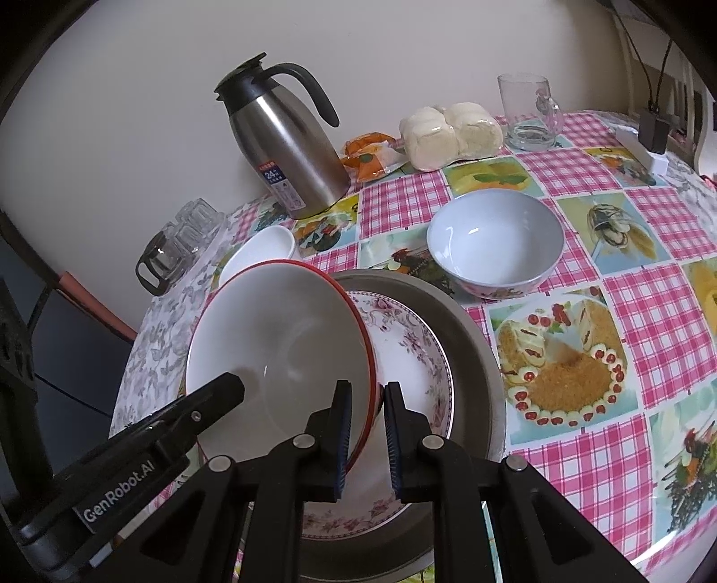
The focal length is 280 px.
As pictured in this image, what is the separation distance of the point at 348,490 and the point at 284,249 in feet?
0.936

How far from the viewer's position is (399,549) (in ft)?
0.346

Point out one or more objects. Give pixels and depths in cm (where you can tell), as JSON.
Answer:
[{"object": "snack packet", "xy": [369, 157], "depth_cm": 37.2}, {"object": "white squarish bowl", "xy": [262, 250], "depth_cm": 34.0}, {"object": "glass mug", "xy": [531, 112]}, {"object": "floral plate", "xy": [412, 354], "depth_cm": 18.7}, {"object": "round pale bowl", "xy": [495, 237], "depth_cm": 22.9}, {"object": "steel thermos jug", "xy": [287, 152], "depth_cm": 33.2}]

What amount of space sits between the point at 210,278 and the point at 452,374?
481 mm

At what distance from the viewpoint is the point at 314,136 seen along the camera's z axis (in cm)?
34.1

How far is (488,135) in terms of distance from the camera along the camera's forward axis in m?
0.293

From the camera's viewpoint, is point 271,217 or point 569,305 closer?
point 569,305

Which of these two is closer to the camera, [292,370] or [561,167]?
[292,370]

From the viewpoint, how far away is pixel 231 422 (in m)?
0.139

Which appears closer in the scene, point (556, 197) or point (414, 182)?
point (556, 197)

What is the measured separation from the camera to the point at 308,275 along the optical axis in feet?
0.422

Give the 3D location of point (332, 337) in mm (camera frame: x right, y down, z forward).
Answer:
(-18, 12, 155)

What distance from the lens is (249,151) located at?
1.086 ft

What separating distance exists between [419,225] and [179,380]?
0.411 metres

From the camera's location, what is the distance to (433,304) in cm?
17.8

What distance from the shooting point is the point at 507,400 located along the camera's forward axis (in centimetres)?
17.6

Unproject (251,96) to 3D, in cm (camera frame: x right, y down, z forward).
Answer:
(-15.5, -30.4, 26.7)

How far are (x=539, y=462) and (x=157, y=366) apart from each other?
22.58 inches
